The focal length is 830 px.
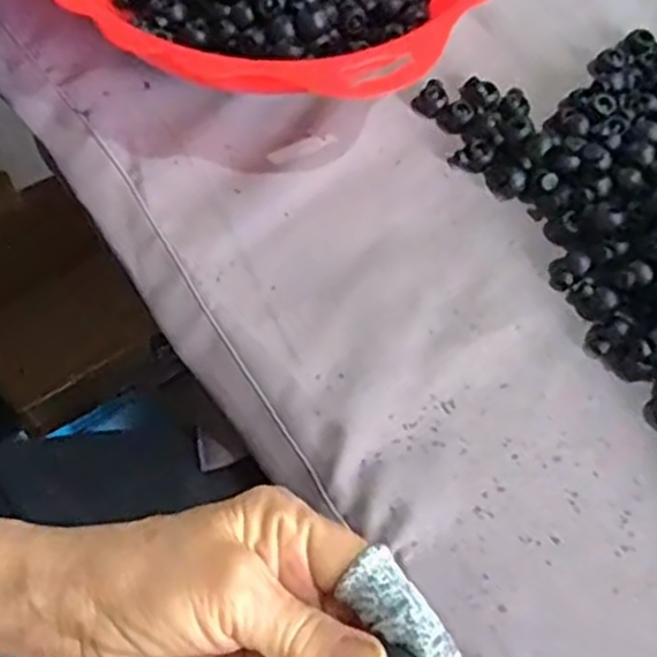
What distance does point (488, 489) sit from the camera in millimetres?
374

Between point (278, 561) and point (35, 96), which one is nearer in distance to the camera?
point (278, 561)

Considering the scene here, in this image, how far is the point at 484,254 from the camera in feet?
1.371

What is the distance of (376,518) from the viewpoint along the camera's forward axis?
0.358 meters

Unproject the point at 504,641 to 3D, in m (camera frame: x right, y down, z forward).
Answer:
(0.068, 0.123, 0.347)

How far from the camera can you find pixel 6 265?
85.1 centimetres

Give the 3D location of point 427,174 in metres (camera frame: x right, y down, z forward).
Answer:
(0.050, -0.080, 0.436)

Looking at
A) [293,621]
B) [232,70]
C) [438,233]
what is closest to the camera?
[293,621]

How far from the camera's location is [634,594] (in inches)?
14.37

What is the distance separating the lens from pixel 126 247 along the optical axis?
0.398m

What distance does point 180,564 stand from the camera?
10.34 inches

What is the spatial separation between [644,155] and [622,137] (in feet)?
0.045

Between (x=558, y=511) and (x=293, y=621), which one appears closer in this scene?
(x=293, y=621)

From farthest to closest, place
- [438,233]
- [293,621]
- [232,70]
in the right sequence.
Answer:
1. [438,233]
2. [232,70]
3. [293,621]

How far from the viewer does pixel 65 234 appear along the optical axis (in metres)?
0.861

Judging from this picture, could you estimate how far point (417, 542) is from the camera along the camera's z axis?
358mm

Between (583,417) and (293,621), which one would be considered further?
(583,417)

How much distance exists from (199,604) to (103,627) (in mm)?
35

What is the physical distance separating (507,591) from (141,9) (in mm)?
331

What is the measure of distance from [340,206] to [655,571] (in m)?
0.212

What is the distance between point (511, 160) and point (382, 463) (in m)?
0.171

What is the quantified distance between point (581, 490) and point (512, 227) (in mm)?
130

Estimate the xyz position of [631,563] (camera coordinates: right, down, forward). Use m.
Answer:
(0.124, 0.096, 0.370)
